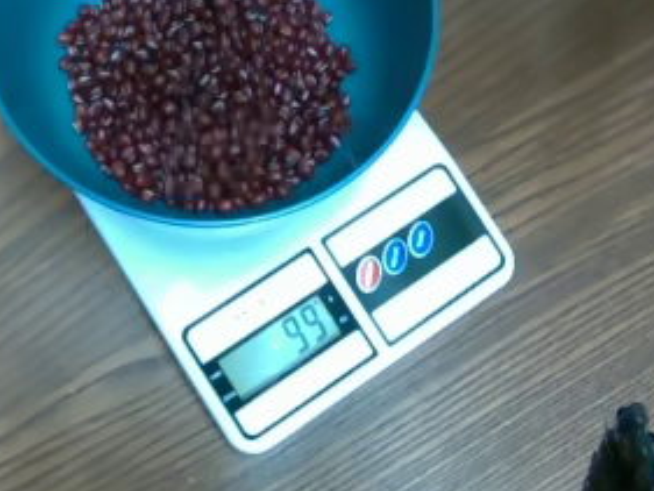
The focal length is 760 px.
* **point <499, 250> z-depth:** 14.0in
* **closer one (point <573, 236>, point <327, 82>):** point <327, 82>
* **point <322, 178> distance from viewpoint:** 12.1in
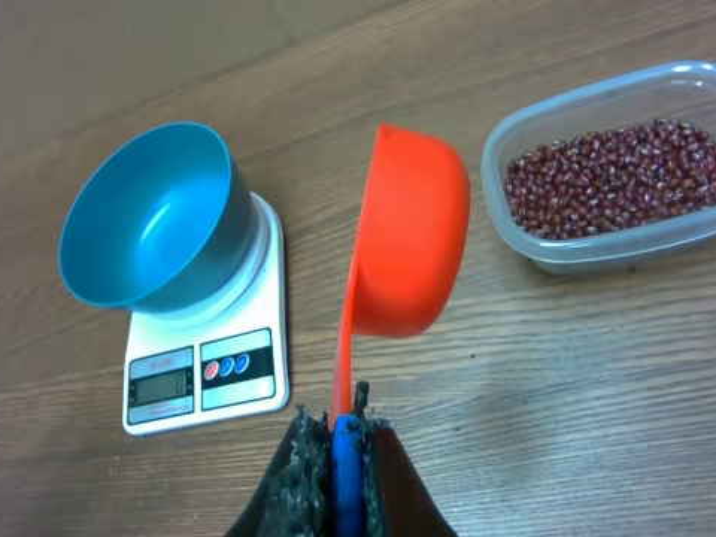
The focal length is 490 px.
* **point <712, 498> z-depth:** 10.4in
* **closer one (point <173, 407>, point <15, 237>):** point <173, 407>
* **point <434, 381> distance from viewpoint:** 13.6in
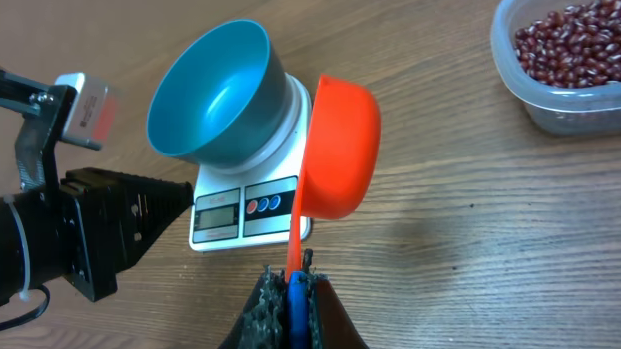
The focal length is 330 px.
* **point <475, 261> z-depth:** 9.5in
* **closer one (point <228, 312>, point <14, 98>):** point <14, 98>
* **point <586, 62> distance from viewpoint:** 8.6in
